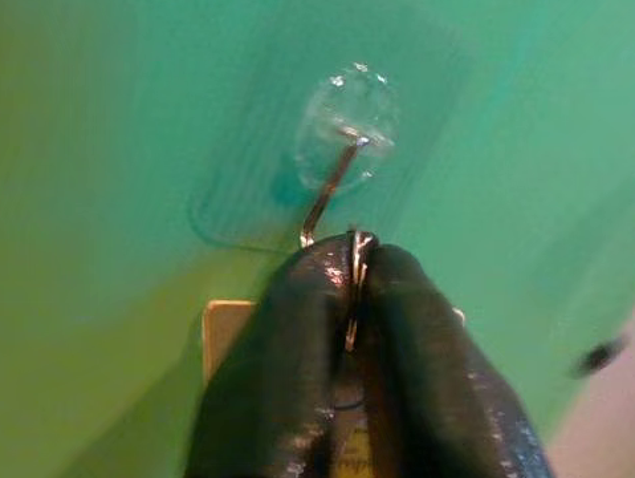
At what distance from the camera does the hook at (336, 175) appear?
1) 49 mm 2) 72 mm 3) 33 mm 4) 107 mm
4)
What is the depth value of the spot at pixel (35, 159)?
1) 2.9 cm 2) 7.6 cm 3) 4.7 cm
2)
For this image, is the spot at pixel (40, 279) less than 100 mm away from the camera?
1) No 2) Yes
2)
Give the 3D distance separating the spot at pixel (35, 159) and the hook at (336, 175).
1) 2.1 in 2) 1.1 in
1)
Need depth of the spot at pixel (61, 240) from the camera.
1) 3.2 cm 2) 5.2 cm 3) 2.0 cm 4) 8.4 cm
4)
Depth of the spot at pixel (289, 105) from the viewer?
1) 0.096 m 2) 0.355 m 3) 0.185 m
1)
